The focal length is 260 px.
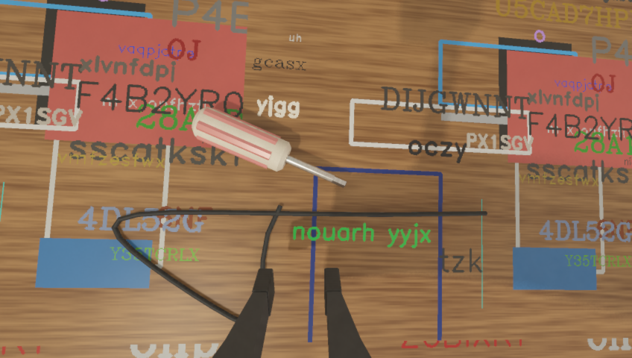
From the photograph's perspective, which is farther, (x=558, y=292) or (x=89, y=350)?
(x=558, y=292)

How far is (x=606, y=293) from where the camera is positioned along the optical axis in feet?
0.72

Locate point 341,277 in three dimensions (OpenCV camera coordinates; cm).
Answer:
(1.9, 7.5, 20.0)

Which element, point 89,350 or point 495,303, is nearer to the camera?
point 89,350

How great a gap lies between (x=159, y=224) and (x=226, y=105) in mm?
100

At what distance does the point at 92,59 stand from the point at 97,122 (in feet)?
0.15

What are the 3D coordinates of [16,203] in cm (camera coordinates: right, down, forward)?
(-20.8, 1.7, 18.3)

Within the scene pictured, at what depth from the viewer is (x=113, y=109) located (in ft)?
0.63

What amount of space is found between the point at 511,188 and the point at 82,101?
336 mm

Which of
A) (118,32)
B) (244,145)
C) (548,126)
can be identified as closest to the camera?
(244,145)

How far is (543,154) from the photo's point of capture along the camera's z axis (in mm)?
221

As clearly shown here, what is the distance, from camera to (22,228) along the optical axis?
0.599ft

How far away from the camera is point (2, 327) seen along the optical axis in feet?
0.58

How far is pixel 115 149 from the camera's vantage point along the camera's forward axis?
0.19m

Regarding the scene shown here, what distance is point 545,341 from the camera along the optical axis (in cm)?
21.2

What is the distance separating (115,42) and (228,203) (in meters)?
0.15

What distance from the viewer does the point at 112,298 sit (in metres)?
0.18
